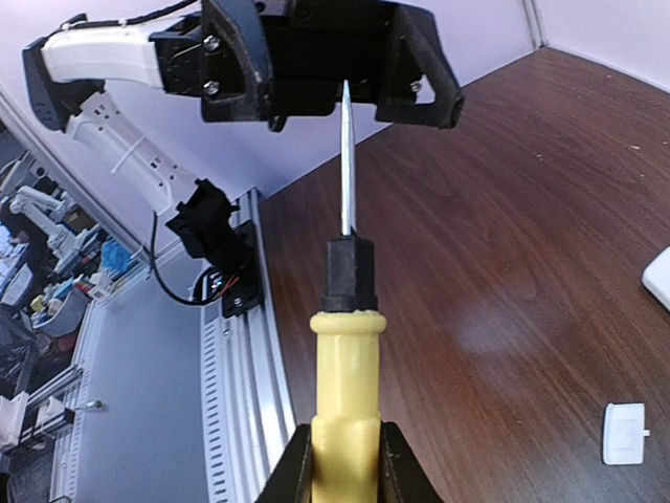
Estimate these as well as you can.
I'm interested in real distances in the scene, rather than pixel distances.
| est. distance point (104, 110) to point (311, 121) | 38.3 cm. |
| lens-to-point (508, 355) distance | 28.3 cm. |
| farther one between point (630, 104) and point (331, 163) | Point (331, 163). |
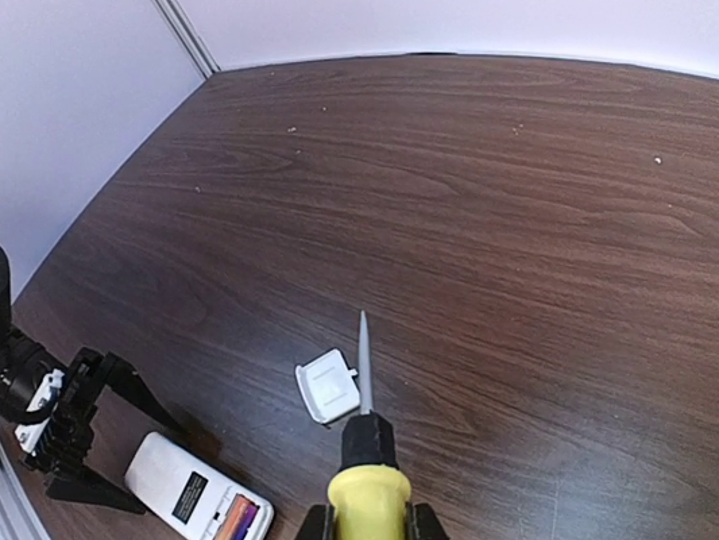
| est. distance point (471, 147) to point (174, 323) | 32.9 cm. |
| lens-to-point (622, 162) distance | 34.1 cm. |
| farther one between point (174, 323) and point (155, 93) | Point (155, 93). |
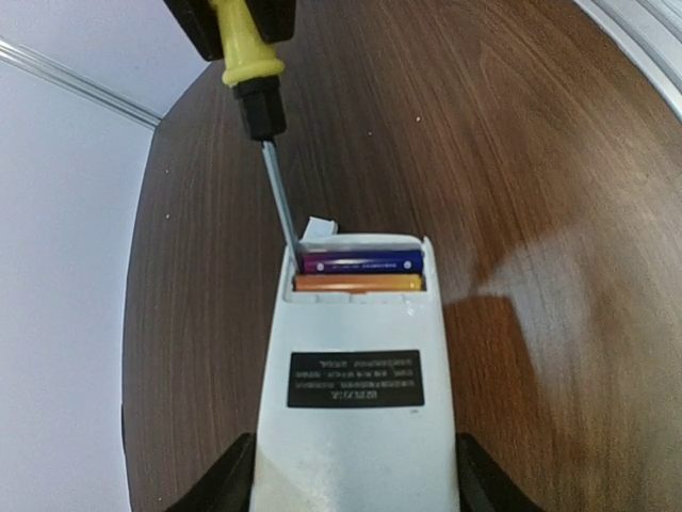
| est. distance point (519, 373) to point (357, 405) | 11.3 cm. |
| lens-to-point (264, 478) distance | 7.8 cm. |
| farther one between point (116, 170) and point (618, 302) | Point (116, 170). |
